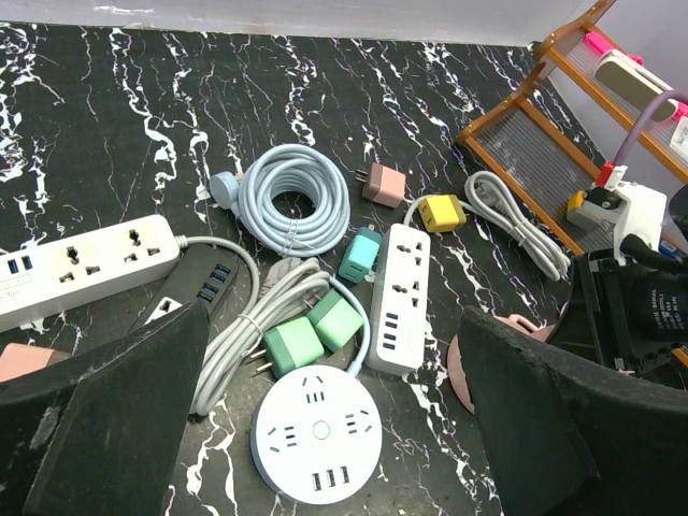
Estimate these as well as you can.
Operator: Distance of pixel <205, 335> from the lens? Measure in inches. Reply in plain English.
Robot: Around 5.9 inches.
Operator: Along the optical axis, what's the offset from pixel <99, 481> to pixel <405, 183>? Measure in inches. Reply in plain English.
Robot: Roughly 18.1 inches farther from the camera.
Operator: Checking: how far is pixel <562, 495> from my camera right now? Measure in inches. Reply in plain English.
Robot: 3.1 inches from the camera.
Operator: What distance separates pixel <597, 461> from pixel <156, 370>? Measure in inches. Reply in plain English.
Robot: My estimate is 3.8 inches.
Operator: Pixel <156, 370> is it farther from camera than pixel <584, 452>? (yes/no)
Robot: yes
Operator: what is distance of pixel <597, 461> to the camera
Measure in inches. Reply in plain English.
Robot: Its depth is about 2.7 inches.
